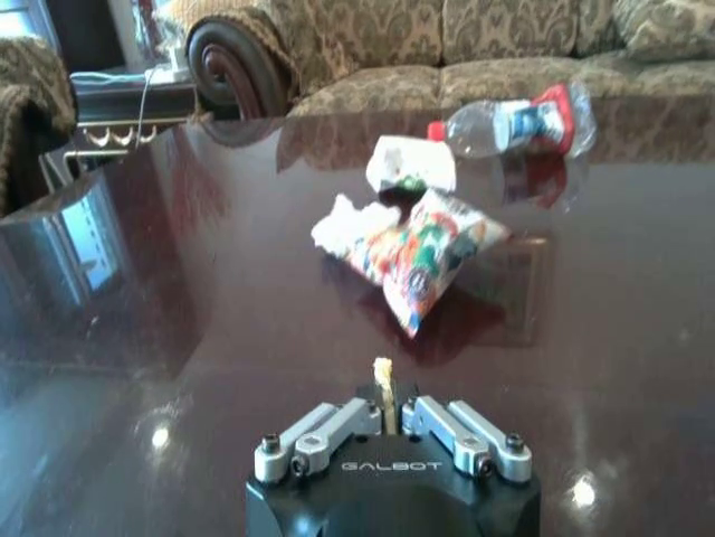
camera-to-white paper scrap at (411, 166) distance:
44.6 cm
nearer of the spot at pixel (577, 94) and the colourful wrapper at (430, 252):
the colourful wrapper at (430, 252)
depth separation the spot at pixel (220, 368) to the spot at pixel (297, 303):
5.1 cm
the spot at pixel (450, 271) depth (from camera):
28.2 cm
depth separation the spot at pixel (679, 488) to the spot at pixel (412, 59):
147.0 cm
